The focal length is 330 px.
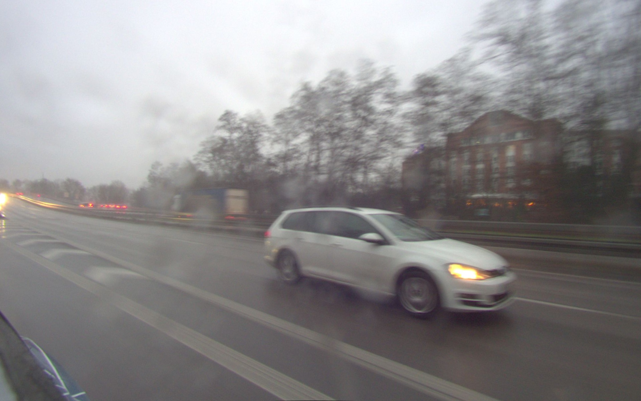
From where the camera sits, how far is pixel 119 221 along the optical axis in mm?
35137

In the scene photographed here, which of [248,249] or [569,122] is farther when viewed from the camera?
[569,122]

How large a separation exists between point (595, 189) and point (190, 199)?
146 ft

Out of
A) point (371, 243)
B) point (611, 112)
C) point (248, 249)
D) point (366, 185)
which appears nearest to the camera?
point (371, 243)

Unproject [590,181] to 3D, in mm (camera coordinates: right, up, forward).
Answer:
(21805, 1393, 26451)

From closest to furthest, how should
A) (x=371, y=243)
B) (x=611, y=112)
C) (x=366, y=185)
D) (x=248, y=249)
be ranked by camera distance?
1. (x=371, y=243)
2. (x=248, y=249)
3. (x=611, y=112)
4. (x=366, y=185)

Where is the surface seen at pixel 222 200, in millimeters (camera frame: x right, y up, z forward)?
(-11080, -93, 39866)

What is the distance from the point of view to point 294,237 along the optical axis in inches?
240

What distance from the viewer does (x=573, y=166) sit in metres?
33.3

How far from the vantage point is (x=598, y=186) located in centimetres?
2690

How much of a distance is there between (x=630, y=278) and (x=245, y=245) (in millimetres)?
10993

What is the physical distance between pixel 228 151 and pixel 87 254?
51833mm

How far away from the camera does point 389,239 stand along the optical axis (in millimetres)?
6093

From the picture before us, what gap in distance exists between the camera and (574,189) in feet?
90.9

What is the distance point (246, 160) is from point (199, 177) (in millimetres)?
27340

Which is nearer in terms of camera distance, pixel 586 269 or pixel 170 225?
pixel 586 269

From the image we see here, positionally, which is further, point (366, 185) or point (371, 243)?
point (366, 185)

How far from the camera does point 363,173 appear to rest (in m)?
36.6

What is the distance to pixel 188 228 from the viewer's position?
24351 millimetres

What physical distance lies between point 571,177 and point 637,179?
14.0ft

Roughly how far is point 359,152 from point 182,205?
2669 centimetres

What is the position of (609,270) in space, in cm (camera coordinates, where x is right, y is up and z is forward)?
(501, -119, 569)

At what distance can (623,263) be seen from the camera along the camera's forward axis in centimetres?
560
